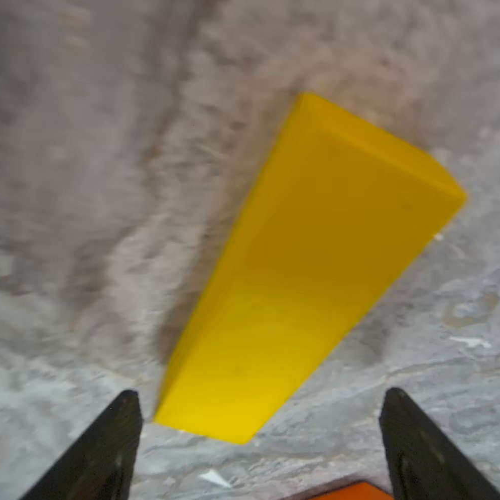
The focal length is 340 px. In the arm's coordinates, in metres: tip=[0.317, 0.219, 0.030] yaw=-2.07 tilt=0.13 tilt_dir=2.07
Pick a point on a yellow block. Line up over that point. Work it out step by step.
Yellow block: pixel (313, 275)
Going straight down, the gripper lands at: (266, 410)
Offset right in the image ≈ 0.009 m
Offset up in the image ≈ 0.049 m
Image right, in the arm's axes = (cos(yaw), sin(yaw)) = (cos(-2.07), sin(-2.07)) = (-0.479, -0.878)
Image up, in the arm's axes = (-sin(yaw), cos(yaw)) = (0.878, -0.479)
Move = offset right × image right + offset up × image up = 0.009 × (-0.479, -0.878) + 0.049 × (0.878, -0.479) = (0.039, -0.031) m
Goal = tip + move = (0.317, 0.219) + (0.039, -0.031) = (0.356, 0.188) m
Distance to move = √(0.039² + (-0.031)²) = 0.050 m
Lined up to begin with (within 0.02 m)? 0.050 ≥ 0.02, so no
